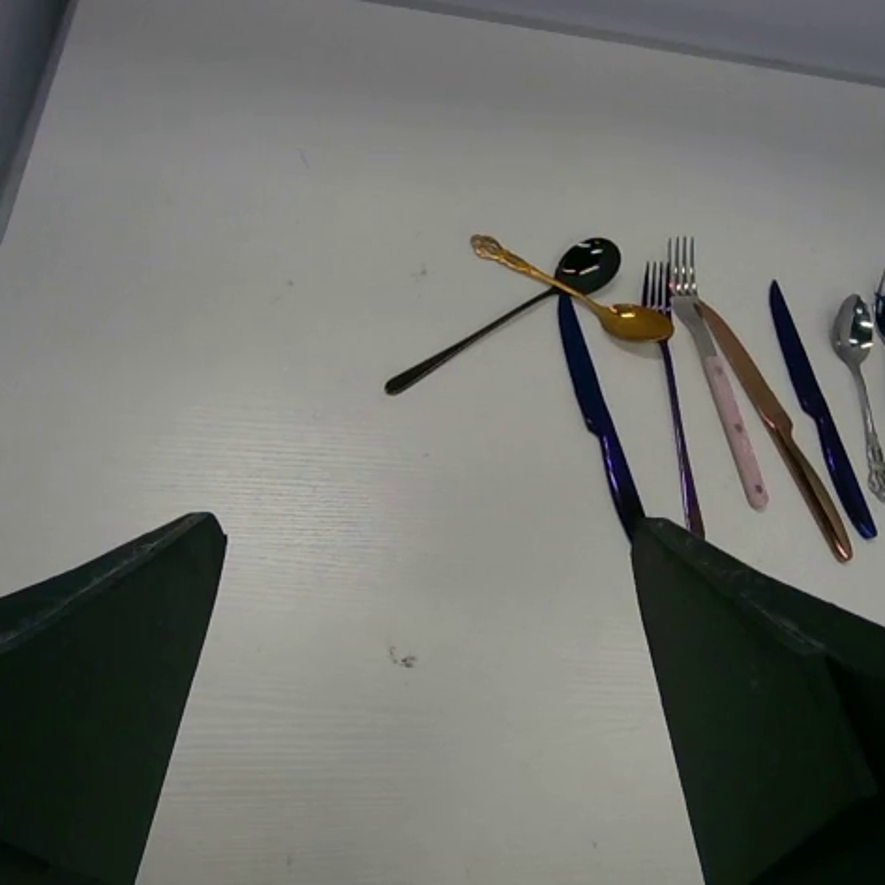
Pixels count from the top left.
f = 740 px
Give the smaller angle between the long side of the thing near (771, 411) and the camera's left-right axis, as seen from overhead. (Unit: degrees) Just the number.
67
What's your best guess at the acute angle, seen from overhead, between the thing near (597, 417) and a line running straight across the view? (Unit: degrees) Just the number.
76
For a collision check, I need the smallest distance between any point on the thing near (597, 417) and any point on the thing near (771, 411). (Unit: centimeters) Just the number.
9.6
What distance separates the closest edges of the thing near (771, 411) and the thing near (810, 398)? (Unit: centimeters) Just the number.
1.1
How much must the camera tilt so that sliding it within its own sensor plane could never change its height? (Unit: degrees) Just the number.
24
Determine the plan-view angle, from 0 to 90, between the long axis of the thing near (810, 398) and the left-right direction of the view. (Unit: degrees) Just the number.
79
